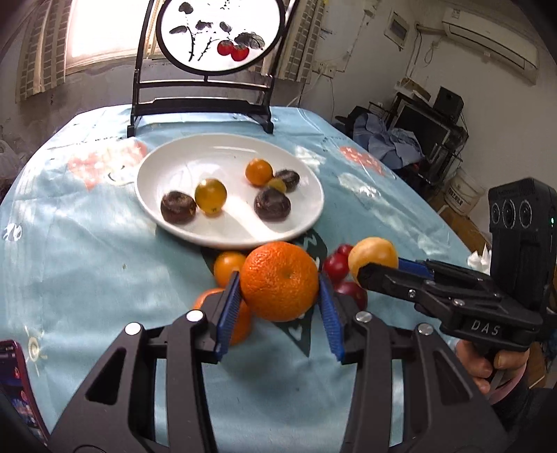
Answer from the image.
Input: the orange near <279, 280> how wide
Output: 0.041 m.
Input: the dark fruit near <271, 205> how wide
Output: 0.044 m.
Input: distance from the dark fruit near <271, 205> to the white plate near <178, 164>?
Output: 0.167 m.
